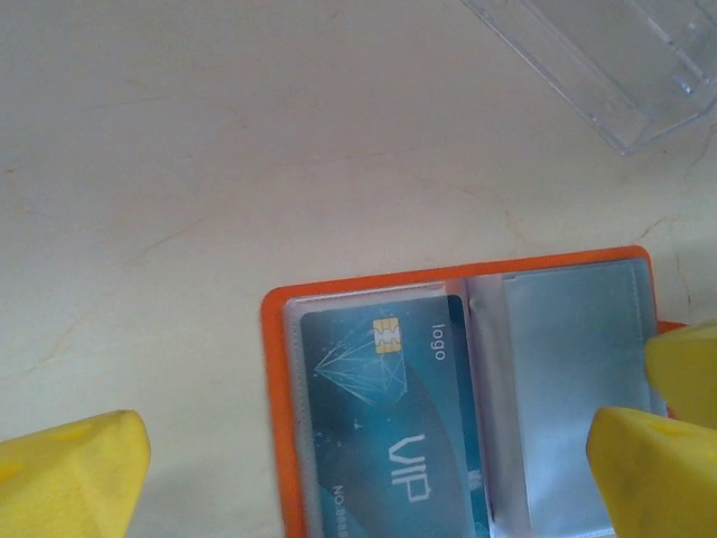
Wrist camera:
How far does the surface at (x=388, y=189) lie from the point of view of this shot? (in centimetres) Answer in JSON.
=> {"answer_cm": 15.7}
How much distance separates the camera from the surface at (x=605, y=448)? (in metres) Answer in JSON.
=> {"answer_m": 0.087}
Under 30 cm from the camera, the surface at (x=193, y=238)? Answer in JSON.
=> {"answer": true}
